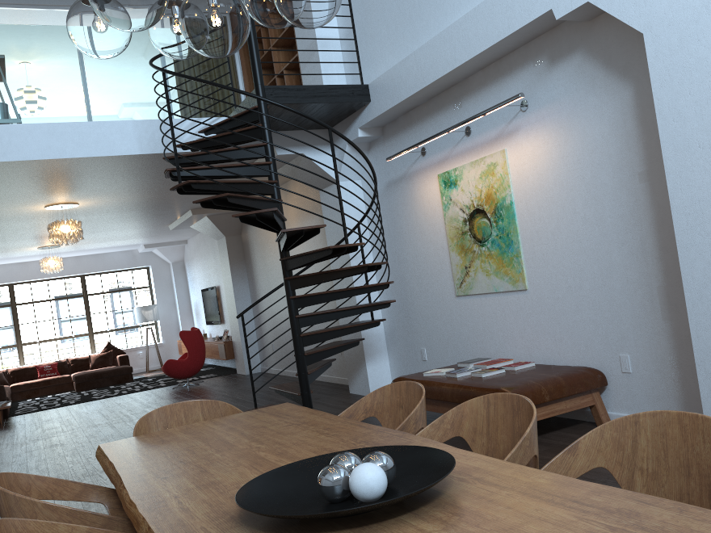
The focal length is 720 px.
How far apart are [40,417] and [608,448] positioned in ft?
36.1

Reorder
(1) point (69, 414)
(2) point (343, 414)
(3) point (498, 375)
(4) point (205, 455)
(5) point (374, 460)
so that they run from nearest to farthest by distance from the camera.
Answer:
1. (5) point (374, 460)
2. (4) point (205, 455)
3. (2) point (343, 414)
4. (3) point (498, 375)
5. (1) point (69, 414)

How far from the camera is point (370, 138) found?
26.1 feet

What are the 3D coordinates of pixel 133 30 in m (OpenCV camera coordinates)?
(-0.68, -0.72, 2.21)

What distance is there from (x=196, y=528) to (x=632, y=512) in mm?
1084

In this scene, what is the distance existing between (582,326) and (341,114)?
145 inches

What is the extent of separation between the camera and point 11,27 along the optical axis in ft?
23.4

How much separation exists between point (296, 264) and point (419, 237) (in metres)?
1.49

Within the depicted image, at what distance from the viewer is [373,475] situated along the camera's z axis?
181cm

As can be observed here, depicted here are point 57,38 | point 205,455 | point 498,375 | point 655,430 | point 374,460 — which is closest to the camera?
point 374,460

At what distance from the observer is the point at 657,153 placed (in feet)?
15.1

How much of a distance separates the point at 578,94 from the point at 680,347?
1938mm

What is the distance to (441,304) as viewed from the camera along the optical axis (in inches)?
285

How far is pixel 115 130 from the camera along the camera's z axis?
7405 millimetres

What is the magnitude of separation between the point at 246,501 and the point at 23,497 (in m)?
1.00

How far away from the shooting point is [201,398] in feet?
34.9

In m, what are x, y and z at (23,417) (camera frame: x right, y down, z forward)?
(-5.41, 2.46, 11.83)

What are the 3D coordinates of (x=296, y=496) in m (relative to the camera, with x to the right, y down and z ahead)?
(-0.16, 0.63, 1.97)

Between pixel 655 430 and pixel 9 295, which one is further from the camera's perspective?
pixel 9 295

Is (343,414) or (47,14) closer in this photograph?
(343,414)

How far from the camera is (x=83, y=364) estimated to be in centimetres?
1608

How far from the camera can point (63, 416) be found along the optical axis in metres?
11.1

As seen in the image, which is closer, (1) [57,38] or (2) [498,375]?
(2) [498,375]
